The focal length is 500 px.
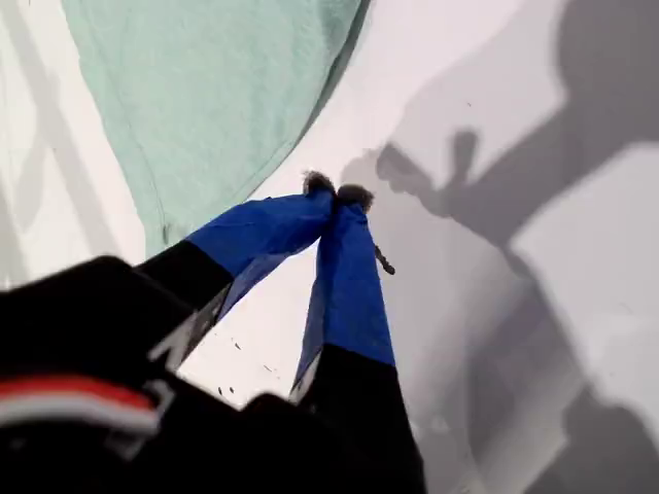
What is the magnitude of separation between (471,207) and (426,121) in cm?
3.3

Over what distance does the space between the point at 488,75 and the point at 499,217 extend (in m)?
0.04

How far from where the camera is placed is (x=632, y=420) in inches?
5.90

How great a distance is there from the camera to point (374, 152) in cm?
18.7

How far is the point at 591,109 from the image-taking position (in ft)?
0.46

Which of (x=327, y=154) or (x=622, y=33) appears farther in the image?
(x=327, y=154)

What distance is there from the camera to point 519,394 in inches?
6.69

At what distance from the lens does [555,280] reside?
15.5 centimetres

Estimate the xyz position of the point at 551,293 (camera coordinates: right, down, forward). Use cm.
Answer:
(6.9, 1.4, 15.7)

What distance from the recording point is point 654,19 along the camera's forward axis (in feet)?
0.42

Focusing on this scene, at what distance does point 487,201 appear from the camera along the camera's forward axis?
0.535 ft

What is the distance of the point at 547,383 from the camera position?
6.44 inches

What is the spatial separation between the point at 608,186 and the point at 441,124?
5.4 centimetres

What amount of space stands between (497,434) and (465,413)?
0.01 m

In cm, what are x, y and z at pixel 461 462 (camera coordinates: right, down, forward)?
(5.0, 8.0, 18.8)

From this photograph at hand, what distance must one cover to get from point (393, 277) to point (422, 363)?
35 millimetres

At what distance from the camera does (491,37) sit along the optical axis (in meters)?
0.15

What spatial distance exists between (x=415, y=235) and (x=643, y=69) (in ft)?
0.27

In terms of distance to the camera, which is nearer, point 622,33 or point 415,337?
point 622,33

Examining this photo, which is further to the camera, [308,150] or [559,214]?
[308,150]

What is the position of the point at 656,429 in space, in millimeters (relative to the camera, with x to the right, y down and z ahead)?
(95, 53, 146)
